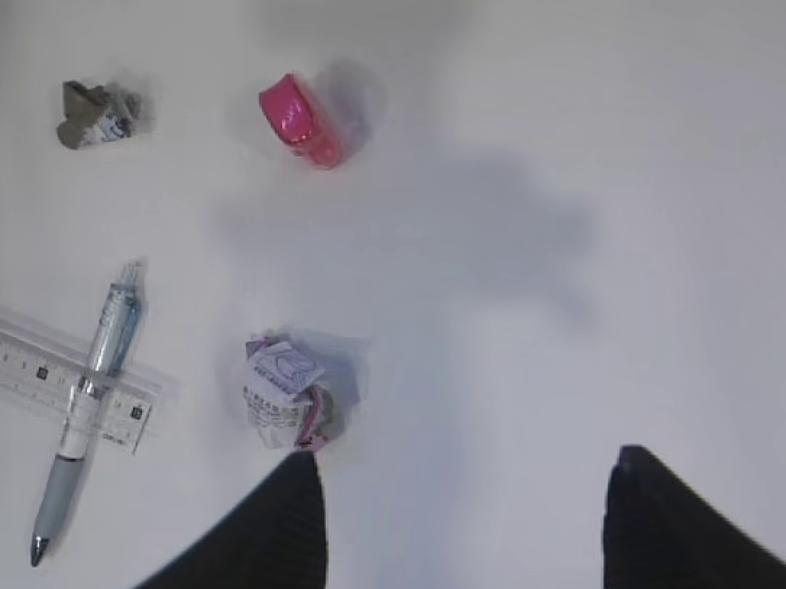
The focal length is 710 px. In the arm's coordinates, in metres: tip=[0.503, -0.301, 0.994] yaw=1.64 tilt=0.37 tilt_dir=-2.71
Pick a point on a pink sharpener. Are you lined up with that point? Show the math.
Pink sharpener: at (291, 107)
Where the gripper would land: (510, 337)
Error right in the picture ≈ -0.091 m
Error up in the picture ≈ 0.099 m
Picture right, in the arm's axes = (cos(yaw), sin(yaw)) = (cos(1.64), sin(1.64)) = (-0.069, 0.998)
Picture up, in the arm's axes = (-sin(yaw), cos(yaw)) = (-0.998, -0.069)
Move = error right × picture right + error up × picture up = -0.091 × (-0.069, 0.998) + 0.099 × (-0.998, -0.069) = (-0.093, -0.098) m
New position = tip + move = (0.503, -0.301) + (-0.093, -0.098) = (0.410, -0.399) m
Distance to move = √((-0.093)² + (-0.098)²) = 0.135 m
Lined up (within 0.02 m)? 0.135 ≥ 0.02, so no
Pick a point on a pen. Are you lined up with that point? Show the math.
Pen: at (123, 303)
Where the gripper would land: (510, 337)
Error right in the picture ≈ -0.180 m
Error up in the picture ≈ 0.015 m
Picture right, in the arm's axes = (cos(yaw), sin(yaw)) = (cos(1.64), sin(1.64)) = (-0.069, 0.998)
Picture up, in the arm's axes = (-sin(yaw), cos(yaw)) = (-0.998, -0.069)
Move = error right × picture right + error up × picture up = -0.180 × (-0.069, 0.998) + 0.015 × (-0.998, -0.069) = (-0.003, -0.181) m
New position = tip + move = (0.503, -0.301) + (-0.003, -0.181) = (0.500, -0.482) m
Distance to move = √((-0.003)² + (-0.181)²) = 0.181 m
Lined up (within 0.02 m)? 0.181 ≥ 0.02, so no
